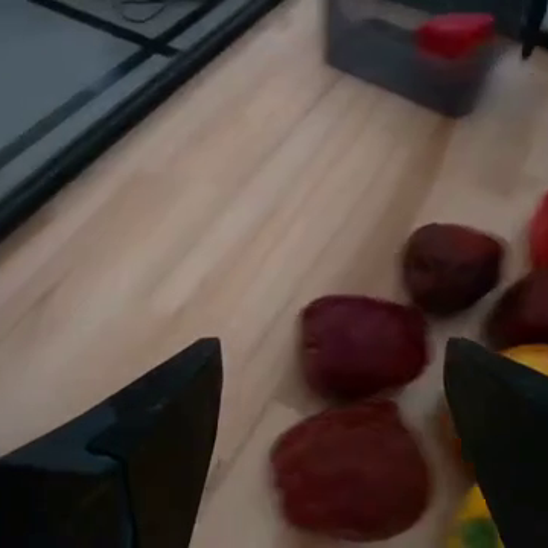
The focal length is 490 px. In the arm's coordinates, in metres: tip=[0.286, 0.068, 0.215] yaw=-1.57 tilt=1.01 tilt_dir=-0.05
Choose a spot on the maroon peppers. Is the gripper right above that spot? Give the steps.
Maroon peppers: pixel (347, 466)
Going straight down, the gripper lands at: (282, 545)
Offset right in the image ≈ 0.028 m
Offset up in the image ≈ 0.023 m
Image right, in the arm's axes = (cos(yaw), sin(yaw)) = (cos(-1.57), sin(-1.57)) = (0.001, -1.000)
Image up, in the arm's axes = (-sin(yaw), cos(yaw)) = (1.000, 0.001)
Move = offset right × image right + offset up × image up = 0.028 × (0.001, -1.000) + 0.023 × (1.000, 0.001) = (0.023, -0.028) m
Goal = tip + move = (0.286, 0.068) + (0.023, -0.028) = (0.309, 0.040) m
Distance to move = √(0.023² + (-0.028)²) = 0.036 m
Lined up (within 0.02 m)? 0.036 ≥ 0.02, so no
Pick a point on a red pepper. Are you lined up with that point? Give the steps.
Red pepper: pixel (455, 32)
Going straight down, the gripper lands at: (282, 545)
Offset right in the image ≈ 0.141 m
Offset up in the image ≈ 0.391 m
Image right, in the arm's axes = (cos(yaw), sin(yaw)) = (cos(-1.57), sin(-1.57)) = (0.001, -1.000)
Image up, in the arm's axes = (-sin(yaw), cos(yaw)) = (1.000, 0.001)
Move = offset right × image right + offset up × image up = 0.141 × (0.001, -1.000) + 0.391 × (1.000, 0.001) = (0.391, -0.141) m
Goal = tip + move = (0.286, 0.068) + (0.391, -0.141) = (0.677, -0.073) m
Distance to move = √(0.391² + (-0.141)²) = 0.416 m
Lined up (within 0.02 m)? 0.416 ≥ 0.02, so no
